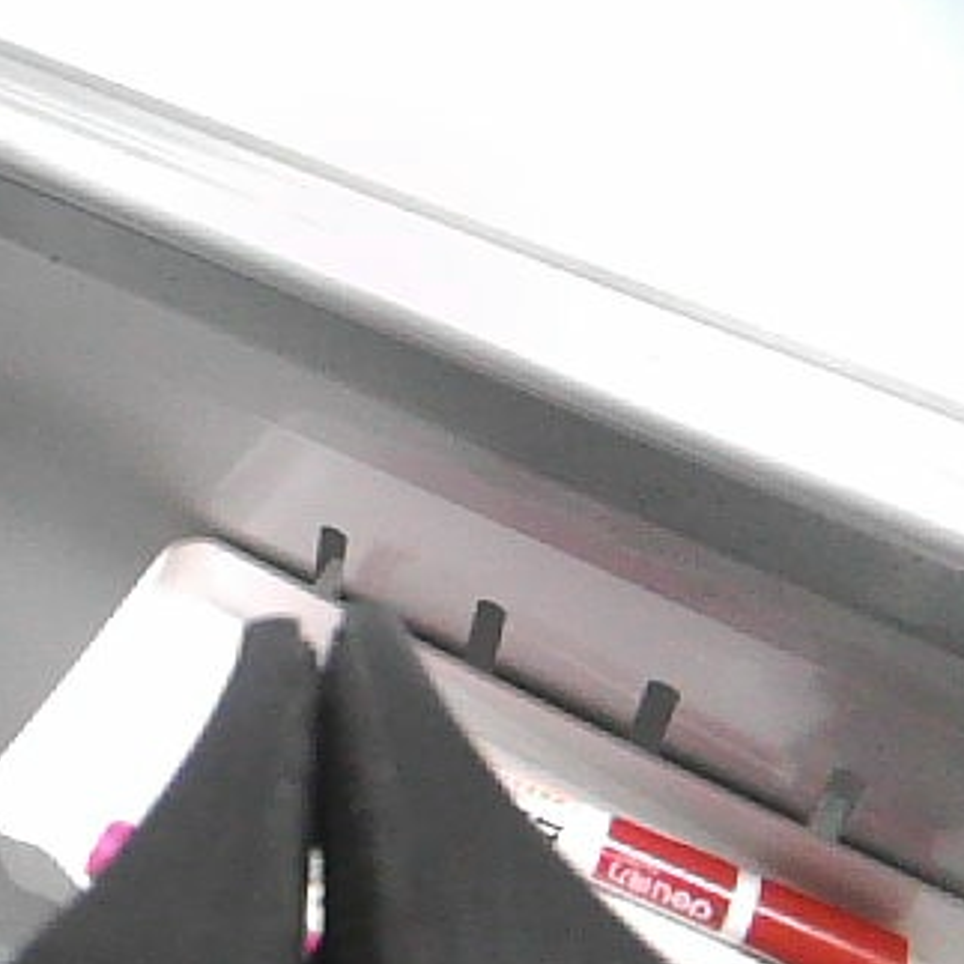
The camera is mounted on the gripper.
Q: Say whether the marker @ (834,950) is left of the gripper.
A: No.
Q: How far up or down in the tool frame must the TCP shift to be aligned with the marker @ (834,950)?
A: Down 15.1 cm.
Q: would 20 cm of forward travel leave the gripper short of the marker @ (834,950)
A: No.
